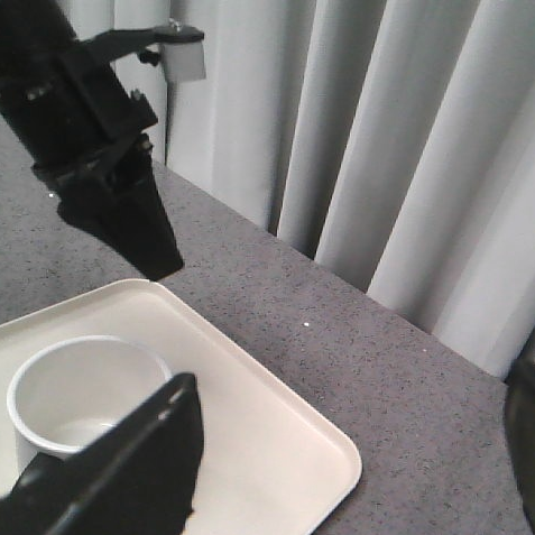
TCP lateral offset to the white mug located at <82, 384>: Left by 7.7 in.
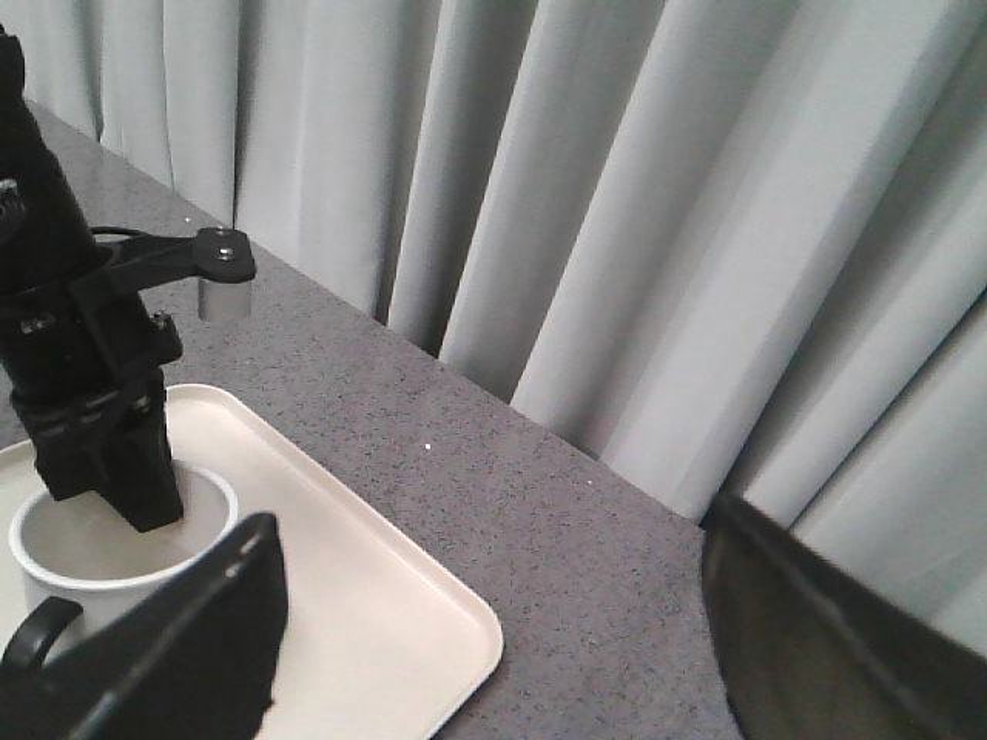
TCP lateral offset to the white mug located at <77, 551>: Left by 8.2 in.
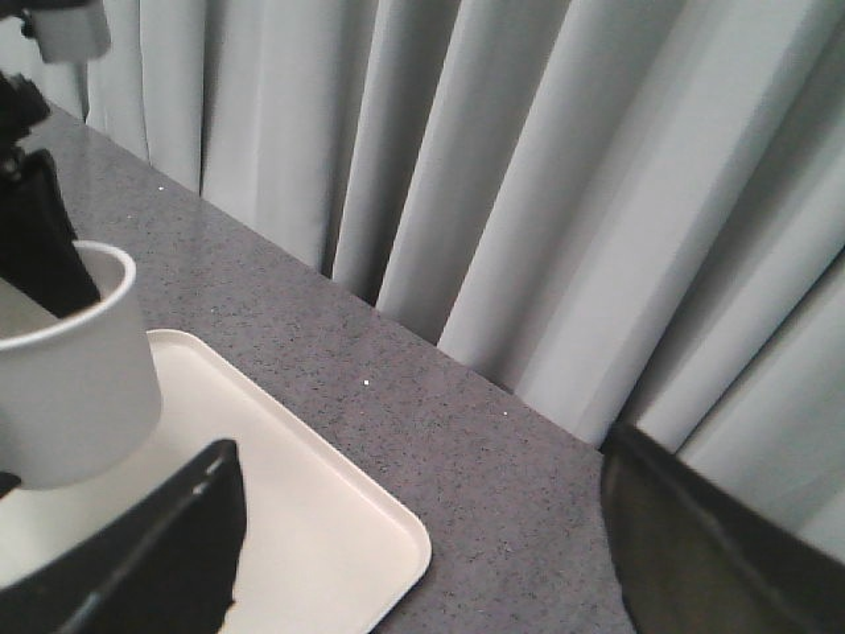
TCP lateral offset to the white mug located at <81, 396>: Left by 6.0 in.
